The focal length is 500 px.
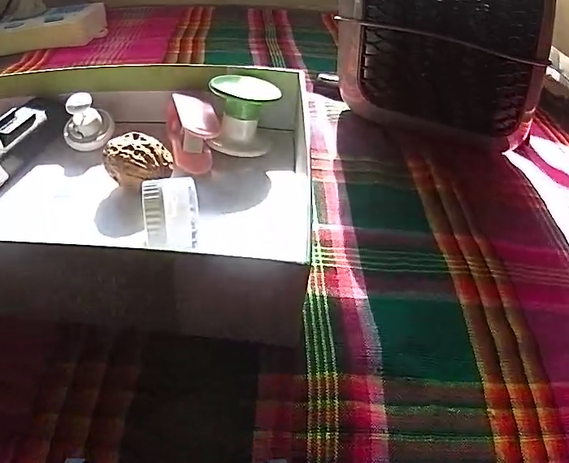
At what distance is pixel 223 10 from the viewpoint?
50.1 centimetres

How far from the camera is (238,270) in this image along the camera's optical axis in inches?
5.32

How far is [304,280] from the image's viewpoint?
137mm

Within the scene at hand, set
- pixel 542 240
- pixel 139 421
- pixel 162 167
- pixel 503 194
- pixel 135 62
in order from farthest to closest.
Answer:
pixel 135 62, pixel 503 194, pixel 542 240, pixel 162 167, pixel 139 421

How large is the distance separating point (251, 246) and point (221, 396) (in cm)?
6.7

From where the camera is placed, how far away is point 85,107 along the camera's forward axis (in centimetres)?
21.9

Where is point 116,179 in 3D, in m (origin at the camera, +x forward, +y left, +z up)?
(0.202, 0.069, 0.023)

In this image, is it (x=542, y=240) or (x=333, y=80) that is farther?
(x=333, y=80)

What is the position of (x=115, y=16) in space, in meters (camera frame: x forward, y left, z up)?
(0.480, 0.162, 0.237)

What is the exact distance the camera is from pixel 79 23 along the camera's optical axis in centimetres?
38.7

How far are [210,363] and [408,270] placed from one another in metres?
0.088

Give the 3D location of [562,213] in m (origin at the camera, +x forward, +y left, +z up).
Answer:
(0.249, -0.155, 0.018)

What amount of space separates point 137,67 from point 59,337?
15.4 centimetres

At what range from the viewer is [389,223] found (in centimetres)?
21.5

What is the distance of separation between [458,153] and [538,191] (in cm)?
5.1

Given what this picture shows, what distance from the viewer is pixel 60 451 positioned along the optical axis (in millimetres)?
117

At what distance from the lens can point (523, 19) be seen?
0.224 meters

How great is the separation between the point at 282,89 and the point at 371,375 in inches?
6.11

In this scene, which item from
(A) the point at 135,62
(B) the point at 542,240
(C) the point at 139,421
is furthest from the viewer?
(A) the point at 135,62

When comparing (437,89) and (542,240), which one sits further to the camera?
(437,89)

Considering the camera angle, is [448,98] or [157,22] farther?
[157,22]

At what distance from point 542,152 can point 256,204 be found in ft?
0.718

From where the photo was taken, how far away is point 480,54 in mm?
240
